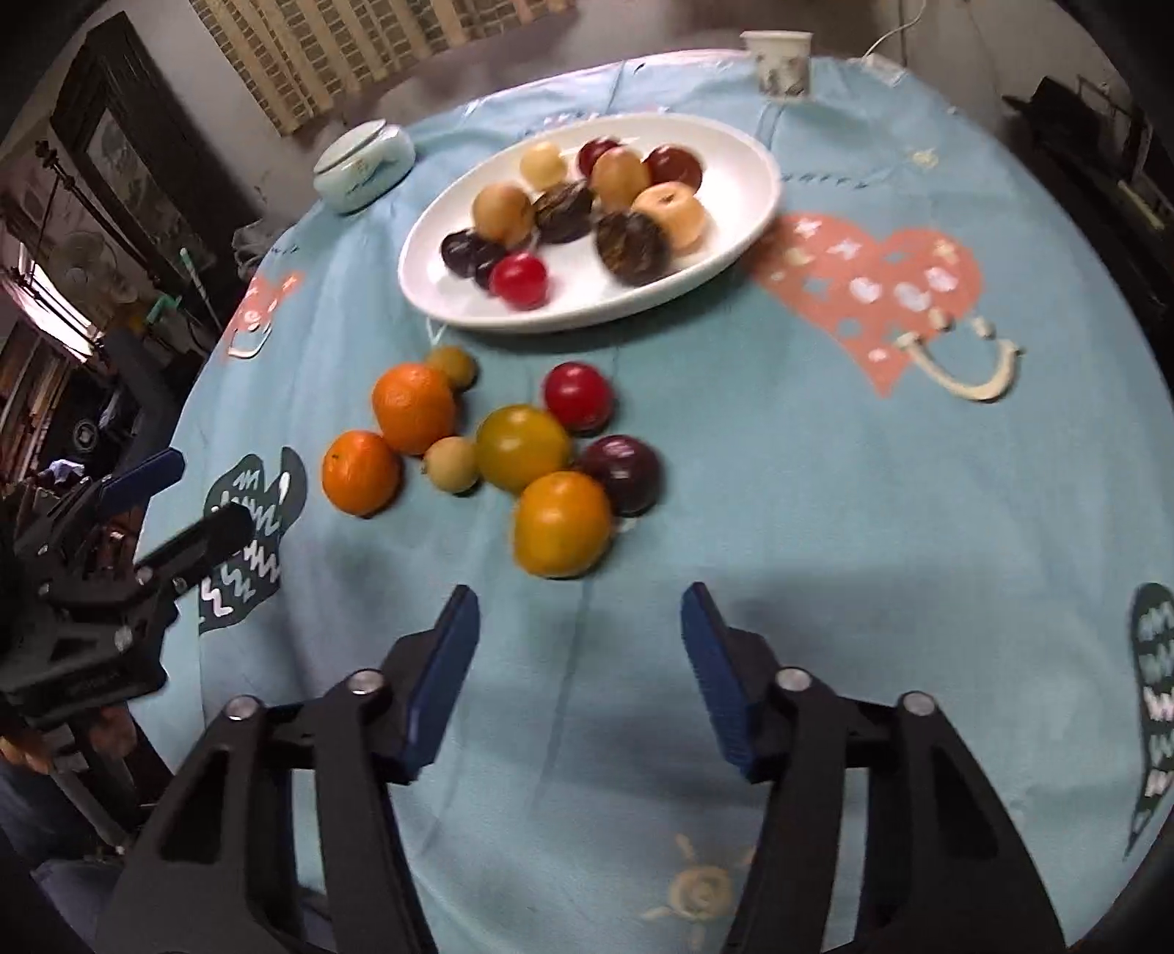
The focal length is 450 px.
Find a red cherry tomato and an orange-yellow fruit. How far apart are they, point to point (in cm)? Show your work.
Red cherry tomato: at (577, 392), depth ≈ 18.8 cm
Orange-yellow fruit: at (360, 468), depth ≈ 20.3 cm
Offset across the image ≈ 11.1 cm
Depth offset = 20.3 - 18.8 = 1.5 cm
Total distance = √(offset across the image² + depth offset²) = √(11.1² + 1.5²) = 11.2 cm
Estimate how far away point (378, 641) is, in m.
0.19
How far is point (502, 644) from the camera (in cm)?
17.4
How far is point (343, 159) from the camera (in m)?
0.37
